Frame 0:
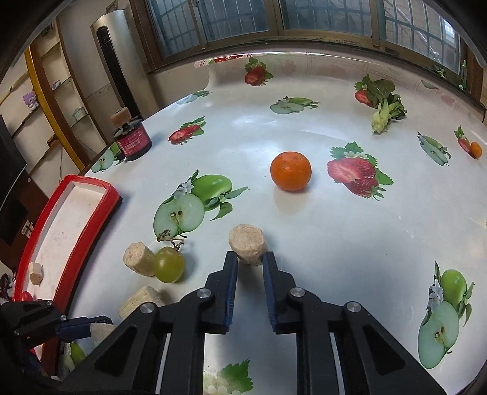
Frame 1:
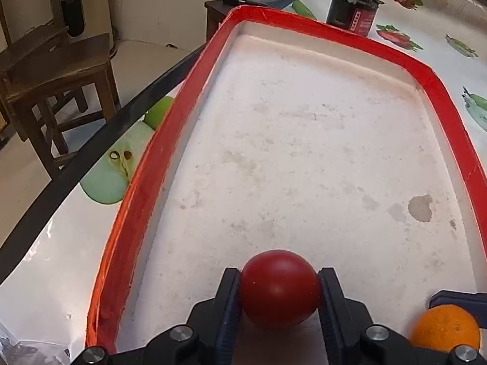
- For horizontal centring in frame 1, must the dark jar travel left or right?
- left
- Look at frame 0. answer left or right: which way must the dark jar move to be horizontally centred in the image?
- right
